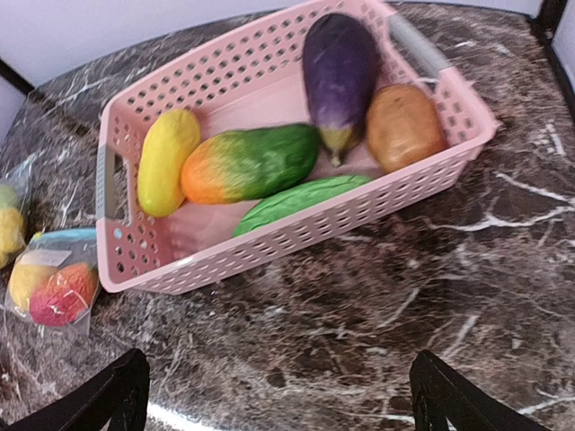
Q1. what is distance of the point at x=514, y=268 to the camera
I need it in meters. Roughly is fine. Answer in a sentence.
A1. The point at x=514, y=268 is at a depth of 0.20 m.

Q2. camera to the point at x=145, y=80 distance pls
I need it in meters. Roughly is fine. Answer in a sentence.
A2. Relative to the camera, the point at x=145, y=80 sits at a depth of 0.27 m.

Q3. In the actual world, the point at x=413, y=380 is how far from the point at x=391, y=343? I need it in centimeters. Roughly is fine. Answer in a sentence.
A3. The distance separating the point at x=413, y=380 and the point at x=391, y=343 is roughly 13 cm.

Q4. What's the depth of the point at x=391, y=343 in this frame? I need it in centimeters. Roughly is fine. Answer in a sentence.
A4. The camera is separated from the point at x=391, y=343 by 21 cm.

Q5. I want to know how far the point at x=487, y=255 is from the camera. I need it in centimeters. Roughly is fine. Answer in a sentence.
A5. The z-distance from the camera to the point at x=487, y=255 is 21 cm.

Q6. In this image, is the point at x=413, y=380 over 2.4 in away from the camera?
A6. Yes.

